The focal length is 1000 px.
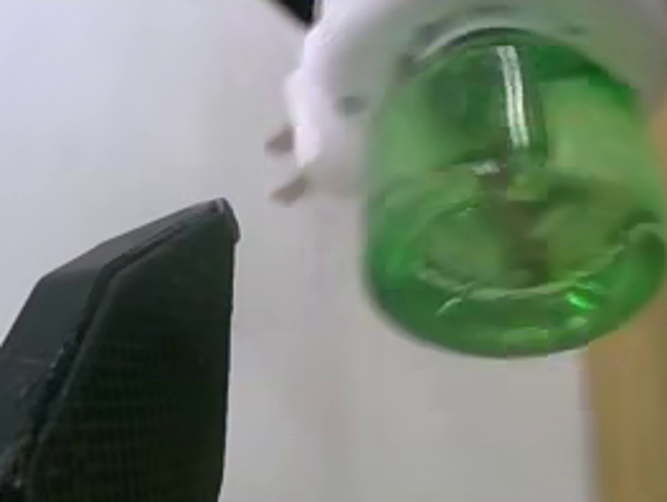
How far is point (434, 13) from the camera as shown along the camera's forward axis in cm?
13.3

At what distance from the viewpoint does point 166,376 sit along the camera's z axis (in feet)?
0.29

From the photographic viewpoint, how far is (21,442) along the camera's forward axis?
7.2 cm

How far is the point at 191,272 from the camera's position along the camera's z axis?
0.10 meters

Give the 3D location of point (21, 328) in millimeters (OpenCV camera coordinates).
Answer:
(-24, 6, 84)

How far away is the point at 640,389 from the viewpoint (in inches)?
16.08

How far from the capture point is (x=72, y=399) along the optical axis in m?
0.08

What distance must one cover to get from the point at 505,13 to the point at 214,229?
0.160ft

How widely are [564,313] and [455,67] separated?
37mm

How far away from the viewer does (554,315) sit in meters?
0.14

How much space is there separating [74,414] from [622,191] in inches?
2.94

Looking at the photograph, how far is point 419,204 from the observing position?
12.6 centimetres

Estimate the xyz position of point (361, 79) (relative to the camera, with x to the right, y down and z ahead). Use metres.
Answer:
(0.004, -0.025, 0.144)

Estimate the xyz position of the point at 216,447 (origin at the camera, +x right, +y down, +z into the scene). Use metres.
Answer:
(-0.011, 0.018, 0.098)

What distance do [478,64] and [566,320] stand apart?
1.49 inches

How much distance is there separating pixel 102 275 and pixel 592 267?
0.232 feet

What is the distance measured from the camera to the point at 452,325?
14.0 centimetres
